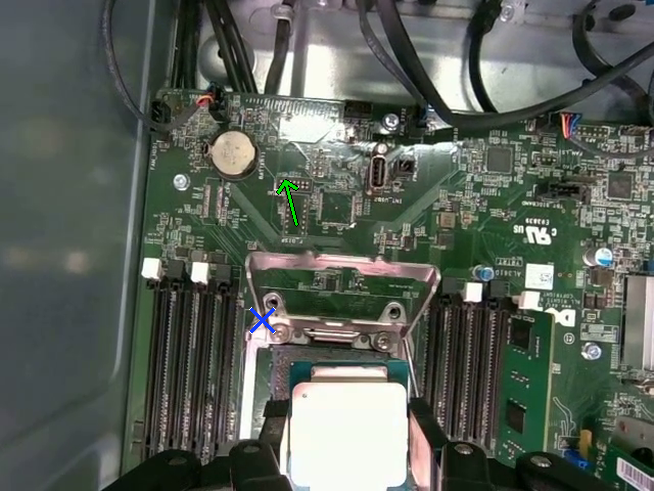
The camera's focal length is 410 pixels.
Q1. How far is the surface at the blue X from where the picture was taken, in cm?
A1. 18.2

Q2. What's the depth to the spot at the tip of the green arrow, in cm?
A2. 18.8

